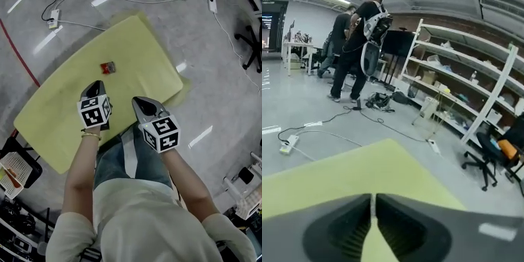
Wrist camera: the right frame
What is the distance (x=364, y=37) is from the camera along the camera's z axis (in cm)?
123.8

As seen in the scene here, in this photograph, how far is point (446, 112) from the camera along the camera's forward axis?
2.426m

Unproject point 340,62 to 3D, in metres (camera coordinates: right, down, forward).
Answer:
(-0.677, -0.937, 1.358)

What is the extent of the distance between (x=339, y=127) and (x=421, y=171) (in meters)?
0.972

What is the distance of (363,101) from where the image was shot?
192.4 cm

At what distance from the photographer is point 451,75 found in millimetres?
2124

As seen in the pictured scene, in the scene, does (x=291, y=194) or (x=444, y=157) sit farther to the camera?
(x=444, y=157)

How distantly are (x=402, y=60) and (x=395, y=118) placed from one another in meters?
2.358

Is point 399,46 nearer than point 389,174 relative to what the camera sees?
No

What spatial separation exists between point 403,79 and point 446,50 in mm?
1489

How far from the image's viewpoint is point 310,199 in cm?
19.6

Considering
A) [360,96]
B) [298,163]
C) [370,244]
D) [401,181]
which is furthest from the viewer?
[360,96]

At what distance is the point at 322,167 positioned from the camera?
276 mm

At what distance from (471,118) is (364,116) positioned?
93.47 inches

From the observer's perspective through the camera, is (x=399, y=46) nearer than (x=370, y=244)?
No

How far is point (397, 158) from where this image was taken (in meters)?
0.431

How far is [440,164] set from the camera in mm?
1276

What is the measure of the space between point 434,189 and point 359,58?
1680 millimetres

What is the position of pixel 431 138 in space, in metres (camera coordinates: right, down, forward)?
(0.566, 0.106, 1.718)

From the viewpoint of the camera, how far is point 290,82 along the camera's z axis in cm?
158.6

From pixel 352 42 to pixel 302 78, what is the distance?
5.168 ft

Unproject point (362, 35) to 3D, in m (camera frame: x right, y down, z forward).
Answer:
(-0.340, -1.214, 1.217)

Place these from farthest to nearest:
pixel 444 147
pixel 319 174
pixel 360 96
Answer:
pixel 360 96, pixel 444 147, pixel 319 174
